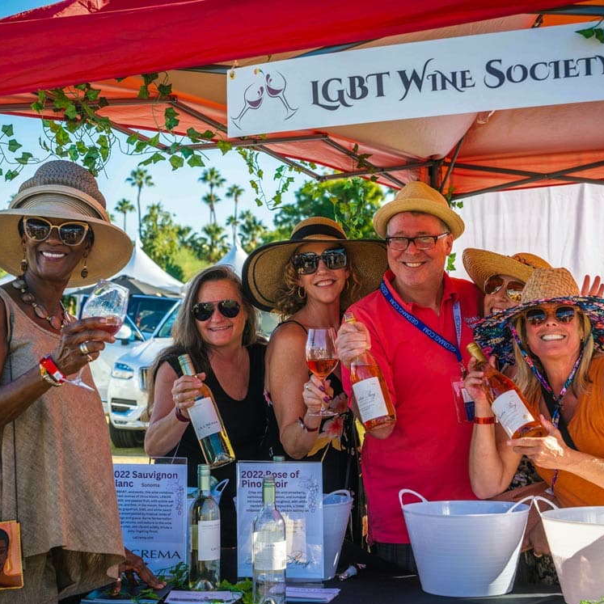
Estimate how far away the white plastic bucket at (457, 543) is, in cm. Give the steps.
Edges: (401, 507), (530, 507)
Real span ≈ 33.8 cm
Span in pixels = 530 - 401 = 129 px
Focal length ≈ 780 px
Depth = focal length * real span / span in pixels = 780 * 33.8 / 129 = 204.4 cm
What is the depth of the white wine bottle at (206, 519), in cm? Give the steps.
Edges: (205, 464), (205, 590)
Real span ≈ 33.9 cm
Span in pixels = 590 - 464 = 126 px
Depth = focal length * real span / span in pixels = 780 * 33.9 / 126 = 209.9 cm
